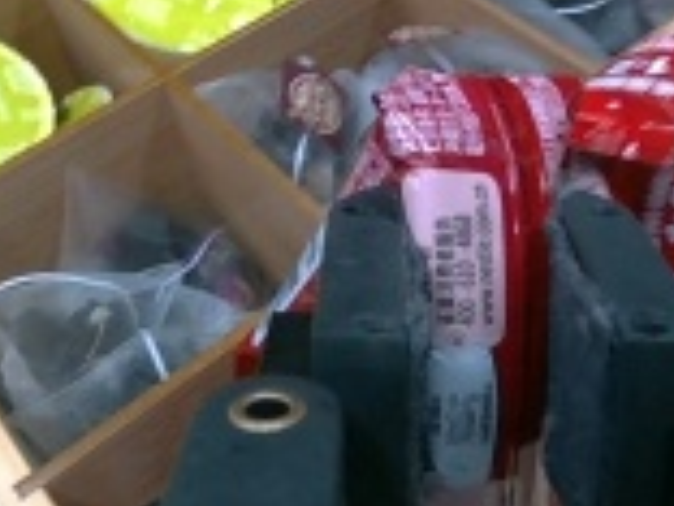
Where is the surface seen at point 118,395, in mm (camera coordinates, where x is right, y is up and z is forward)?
(-42, -27, 185)

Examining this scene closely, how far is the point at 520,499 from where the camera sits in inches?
3.76

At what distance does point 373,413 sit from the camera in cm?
7.3

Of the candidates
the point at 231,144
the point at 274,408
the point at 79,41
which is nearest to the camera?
the point at 274,408

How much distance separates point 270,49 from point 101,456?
0.351ft

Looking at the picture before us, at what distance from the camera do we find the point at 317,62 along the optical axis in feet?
0.768

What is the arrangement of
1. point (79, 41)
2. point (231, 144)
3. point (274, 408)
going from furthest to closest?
point (79, 41), point (231, 144), point (274, 408)

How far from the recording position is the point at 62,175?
0.209m

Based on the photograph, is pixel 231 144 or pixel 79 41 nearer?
pixel 231 144

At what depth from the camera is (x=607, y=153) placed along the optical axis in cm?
17.0

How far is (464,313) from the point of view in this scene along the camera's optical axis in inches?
3.54

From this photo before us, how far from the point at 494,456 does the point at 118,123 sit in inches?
5.68

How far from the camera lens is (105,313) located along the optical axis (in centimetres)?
19.9

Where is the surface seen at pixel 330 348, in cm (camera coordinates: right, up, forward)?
(0.0, -0.7, 7.2)

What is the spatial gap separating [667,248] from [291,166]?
0.264 ft

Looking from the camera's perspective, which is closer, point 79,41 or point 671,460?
point 671,460

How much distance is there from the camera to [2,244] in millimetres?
210

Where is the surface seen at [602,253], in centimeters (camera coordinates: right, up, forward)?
(2.4, 0.0, 8.5)

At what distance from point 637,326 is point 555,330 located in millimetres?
17

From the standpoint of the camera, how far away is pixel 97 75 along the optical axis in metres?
0.251

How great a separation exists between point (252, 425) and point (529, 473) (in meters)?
0.039
